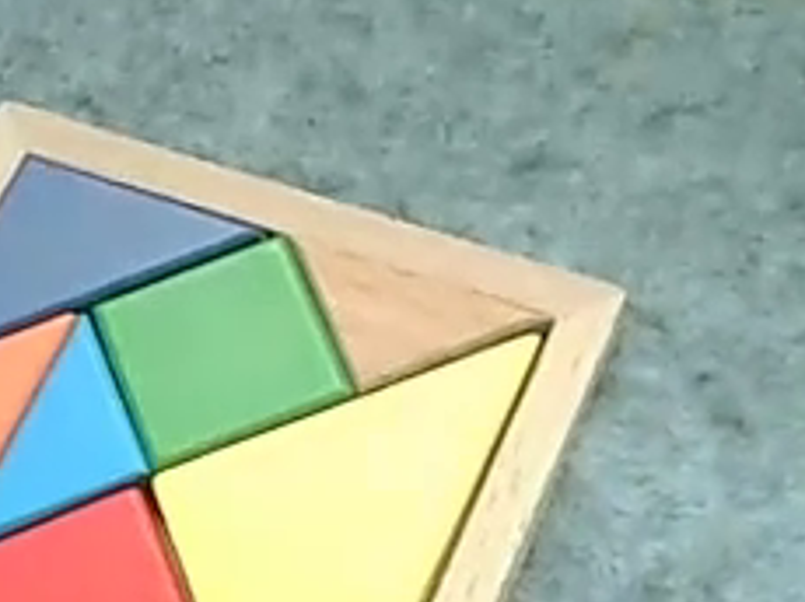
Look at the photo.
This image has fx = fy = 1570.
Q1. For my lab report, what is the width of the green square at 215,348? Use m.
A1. 0.036 m or so.

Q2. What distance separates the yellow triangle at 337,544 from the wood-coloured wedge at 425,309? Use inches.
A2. 1.8 in or so.

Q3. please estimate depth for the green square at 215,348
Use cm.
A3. It's roughly 26.5 cm from the lens.

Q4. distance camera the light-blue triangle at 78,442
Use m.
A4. That's 0.261 m.

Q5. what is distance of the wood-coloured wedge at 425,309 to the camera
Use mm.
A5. 267 mm from the camera.

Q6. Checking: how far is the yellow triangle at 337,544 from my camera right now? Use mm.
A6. The depth is 250 mm.

